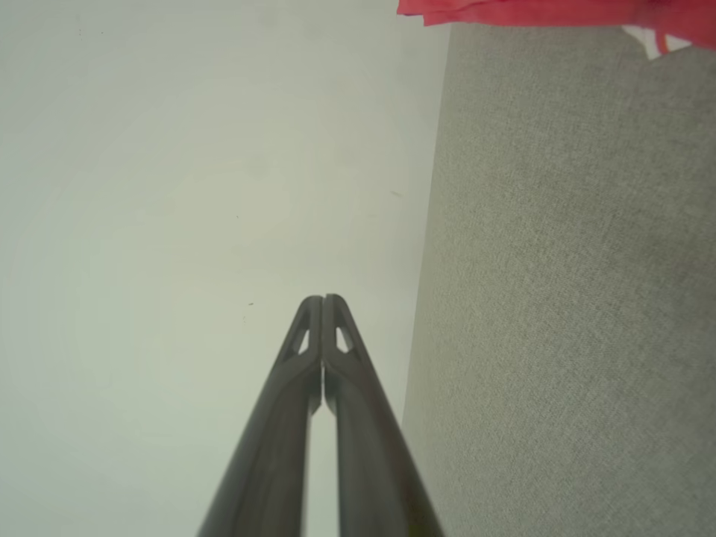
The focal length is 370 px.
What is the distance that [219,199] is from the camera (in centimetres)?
44.7

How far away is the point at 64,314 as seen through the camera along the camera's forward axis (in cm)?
45.8

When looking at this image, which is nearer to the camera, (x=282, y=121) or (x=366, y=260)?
(x=282, y=121)

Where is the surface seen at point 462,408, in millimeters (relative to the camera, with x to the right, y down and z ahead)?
(91, 123, 319)

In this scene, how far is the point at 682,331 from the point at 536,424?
0.344 ft

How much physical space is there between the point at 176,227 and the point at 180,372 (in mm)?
214

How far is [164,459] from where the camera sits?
21.75 inches

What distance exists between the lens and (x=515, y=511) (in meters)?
0.229

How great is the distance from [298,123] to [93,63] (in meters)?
0.229

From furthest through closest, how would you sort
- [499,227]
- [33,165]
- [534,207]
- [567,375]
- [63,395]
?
[63,395], [33,165], [499,227], [534,207], [567,375]

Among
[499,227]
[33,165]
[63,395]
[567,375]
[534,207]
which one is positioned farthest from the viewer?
[63,395]

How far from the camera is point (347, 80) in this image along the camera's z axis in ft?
1.456

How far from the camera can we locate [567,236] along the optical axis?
7.41 inches

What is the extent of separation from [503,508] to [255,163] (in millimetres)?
422

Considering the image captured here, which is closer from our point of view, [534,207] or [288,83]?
[534,207]

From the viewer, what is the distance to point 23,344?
18.22 inches

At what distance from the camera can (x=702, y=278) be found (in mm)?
125

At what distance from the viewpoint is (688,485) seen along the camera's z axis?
0.415ft

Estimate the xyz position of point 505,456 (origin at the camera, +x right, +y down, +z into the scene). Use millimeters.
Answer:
(100, 127, 242)

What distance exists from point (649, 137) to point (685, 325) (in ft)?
0.233

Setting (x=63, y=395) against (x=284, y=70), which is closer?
(x=284, y=70)

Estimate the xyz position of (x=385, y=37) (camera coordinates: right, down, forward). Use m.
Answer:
(0.030, -0.268, 0.443)

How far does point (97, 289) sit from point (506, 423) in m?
0.494
